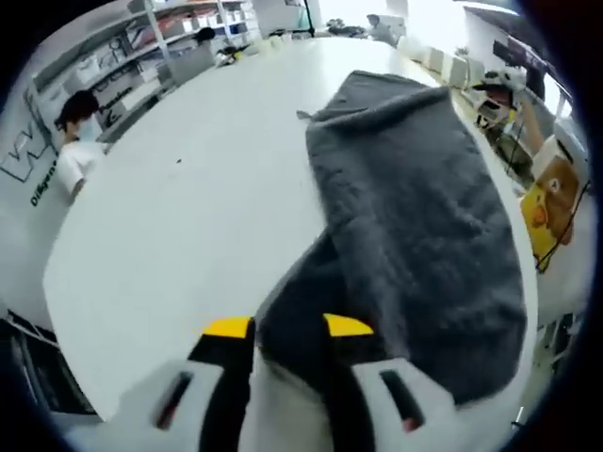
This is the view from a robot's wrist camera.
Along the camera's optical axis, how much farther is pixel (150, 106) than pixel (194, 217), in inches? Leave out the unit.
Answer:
57.4
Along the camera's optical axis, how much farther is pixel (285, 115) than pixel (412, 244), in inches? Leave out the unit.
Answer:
6.4
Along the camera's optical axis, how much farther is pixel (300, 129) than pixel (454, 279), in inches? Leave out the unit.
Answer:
6.1
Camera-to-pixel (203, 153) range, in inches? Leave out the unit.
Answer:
11.5
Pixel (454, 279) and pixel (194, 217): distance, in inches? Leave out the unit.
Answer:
11.3
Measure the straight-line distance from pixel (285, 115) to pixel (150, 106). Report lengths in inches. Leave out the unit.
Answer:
105.8
